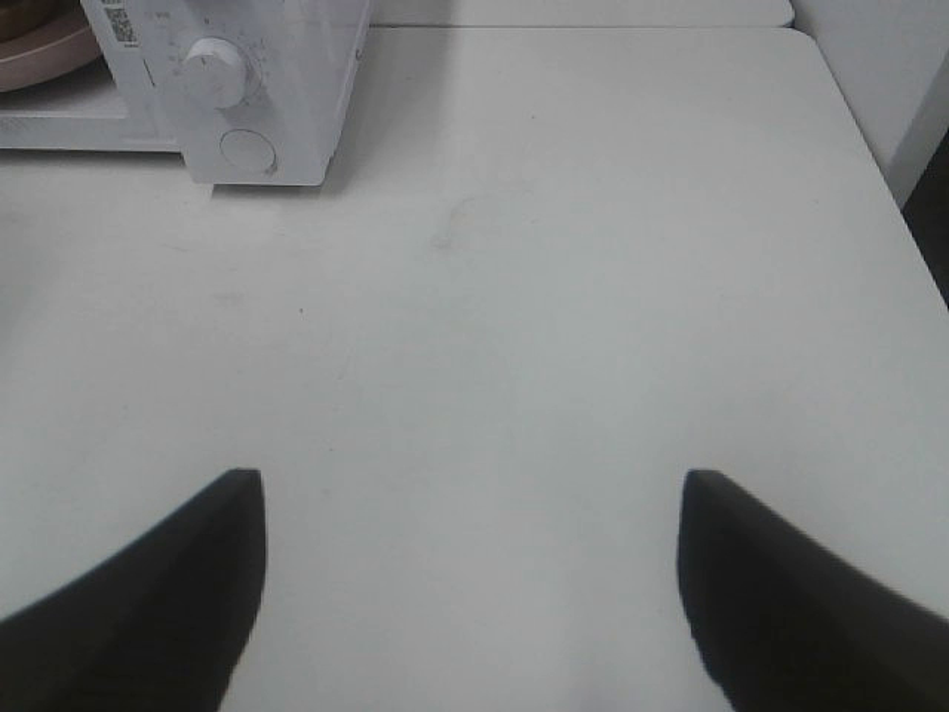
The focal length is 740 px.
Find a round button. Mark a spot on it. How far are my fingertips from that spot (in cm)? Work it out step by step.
Where the fingertips would meet: at (475, 519), depth ≈ 12.0 cm
Round button: at (245, 149), depth ≈ 49.3 cm
Forward = object depth - fingertip depth = 49.3 - 12.0 = 37.3 cm
Right of the fingertips ≈ -15.2 cm
Down from the fingertips ≈ -14.9 cm
Distance = √(forward² + right² + down²) = √(37.3² + (-15.2)² + (-14.9)²) = 42.9 cm
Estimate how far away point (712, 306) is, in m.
0.461
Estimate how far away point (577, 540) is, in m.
0.362
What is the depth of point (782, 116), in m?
0.591
